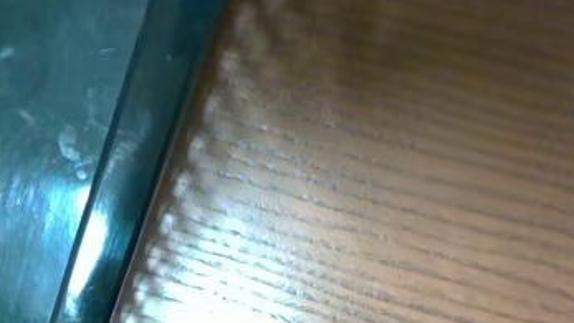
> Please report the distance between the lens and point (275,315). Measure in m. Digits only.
0.161
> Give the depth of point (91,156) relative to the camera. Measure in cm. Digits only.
15.0
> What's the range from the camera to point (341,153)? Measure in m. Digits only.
0.150
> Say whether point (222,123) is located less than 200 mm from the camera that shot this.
yes
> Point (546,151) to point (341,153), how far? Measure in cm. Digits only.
5.2
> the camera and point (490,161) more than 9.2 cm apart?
yes
